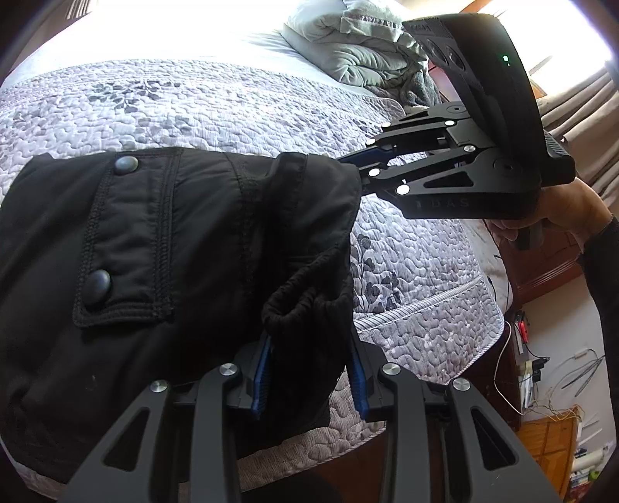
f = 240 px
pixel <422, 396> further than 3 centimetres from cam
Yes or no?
yes
